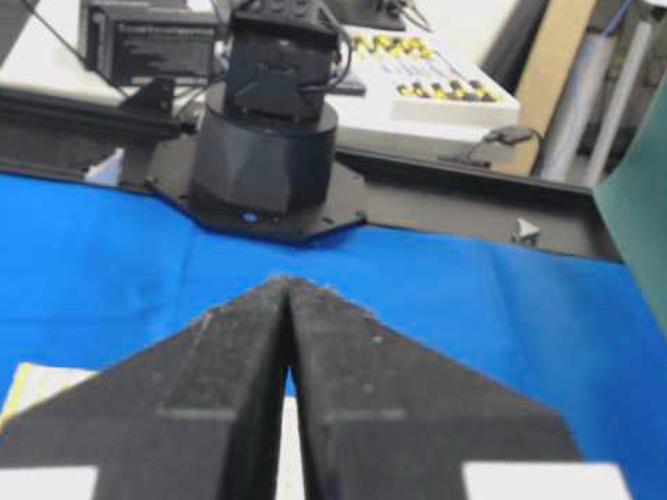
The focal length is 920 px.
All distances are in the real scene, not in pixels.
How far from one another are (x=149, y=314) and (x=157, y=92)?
15.51 inches

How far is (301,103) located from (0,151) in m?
0.327

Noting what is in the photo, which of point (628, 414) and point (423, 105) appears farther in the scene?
point (423, 105)

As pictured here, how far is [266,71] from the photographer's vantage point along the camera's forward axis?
2.309 feet

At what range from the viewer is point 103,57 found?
104.9cm

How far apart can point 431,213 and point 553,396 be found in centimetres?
27.5

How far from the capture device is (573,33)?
2120 mm

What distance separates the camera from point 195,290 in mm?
686

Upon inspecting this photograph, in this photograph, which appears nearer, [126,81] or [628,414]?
[628,414]

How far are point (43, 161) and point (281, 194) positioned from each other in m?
0.253

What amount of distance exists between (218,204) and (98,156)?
0.180m

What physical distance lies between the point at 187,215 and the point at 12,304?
180 millimetres

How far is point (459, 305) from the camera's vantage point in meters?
0.719

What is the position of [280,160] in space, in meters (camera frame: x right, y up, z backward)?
(-0.043, 0.073, -0.745)

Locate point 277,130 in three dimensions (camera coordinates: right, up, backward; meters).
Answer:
(-0.044, 0.095, -0.732)

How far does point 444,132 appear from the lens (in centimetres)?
107.7

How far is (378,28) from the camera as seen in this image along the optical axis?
1376 millimetres

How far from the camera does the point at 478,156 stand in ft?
3.588

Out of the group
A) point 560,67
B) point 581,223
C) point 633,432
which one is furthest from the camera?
point 560,67

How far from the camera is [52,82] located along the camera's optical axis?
1029mm

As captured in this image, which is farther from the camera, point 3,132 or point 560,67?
point 560,67

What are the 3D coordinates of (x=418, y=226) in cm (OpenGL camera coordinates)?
(7.8, 2.1, -84.0)

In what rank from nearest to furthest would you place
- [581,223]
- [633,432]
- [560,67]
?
[633,432]
[581,223]
[560,67]
